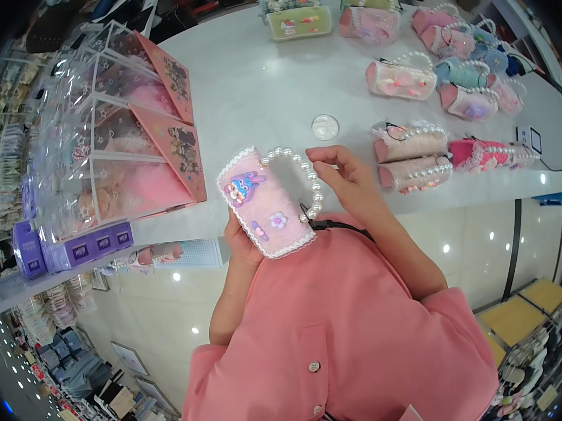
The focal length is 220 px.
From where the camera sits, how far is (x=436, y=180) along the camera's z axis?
351 millimetres

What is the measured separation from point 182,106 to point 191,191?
0.224 m

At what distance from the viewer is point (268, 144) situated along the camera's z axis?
0.483m

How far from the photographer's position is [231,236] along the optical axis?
1.139 ft

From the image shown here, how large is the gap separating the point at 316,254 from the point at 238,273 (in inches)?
5.98

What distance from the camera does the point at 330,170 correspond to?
283 mm

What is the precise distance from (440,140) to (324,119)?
263mm

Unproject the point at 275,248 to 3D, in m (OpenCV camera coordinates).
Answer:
(-0.007, 0.052, 0.291)

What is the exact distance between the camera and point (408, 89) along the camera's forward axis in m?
0.364

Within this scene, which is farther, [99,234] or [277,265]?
[99,234]

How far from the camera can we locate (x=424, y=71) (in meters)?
0.311

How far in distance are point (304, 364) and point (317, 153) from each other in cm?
26.7

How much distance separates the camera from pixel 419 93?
36.5 centimetres

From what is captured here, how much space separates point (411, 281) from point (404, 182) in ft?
0.593

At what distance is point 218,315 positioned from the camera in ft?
1.246

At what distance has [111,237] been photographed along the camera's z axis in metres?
0.472

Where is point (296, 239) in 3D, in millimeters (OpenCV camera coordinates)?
(19, 37, 272)

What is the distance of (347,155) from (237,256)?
0.808 ft

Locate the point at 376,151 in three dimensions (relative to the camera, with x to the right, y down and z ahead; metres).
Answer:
(0.214, -0.136, 0.442)
